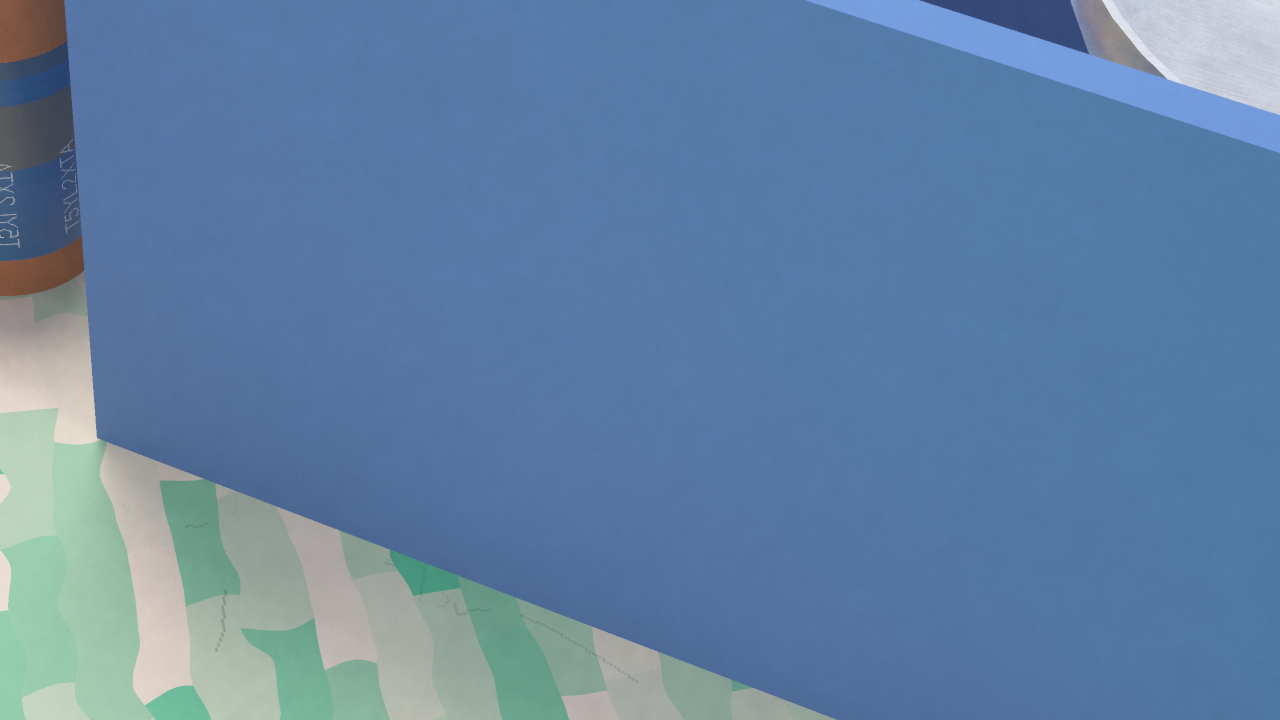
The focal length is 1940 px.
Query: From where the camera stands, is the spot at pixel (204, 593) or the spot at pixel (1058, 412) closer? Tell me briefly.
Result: The nearer one is the spot at pixel (1058, 412).
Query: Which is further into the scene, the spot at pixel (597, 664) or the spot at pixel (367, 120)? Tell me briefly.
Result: The spot at pixel (597, 664).
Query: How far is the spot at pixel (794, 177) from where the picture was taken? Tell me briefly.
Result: Maybe 43.1 centimeters.
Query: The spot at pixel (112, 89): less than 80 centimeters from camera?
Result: Yes
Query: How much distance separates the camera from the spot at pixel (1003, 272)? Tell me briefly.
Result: It's about 42.7 centimeters away.
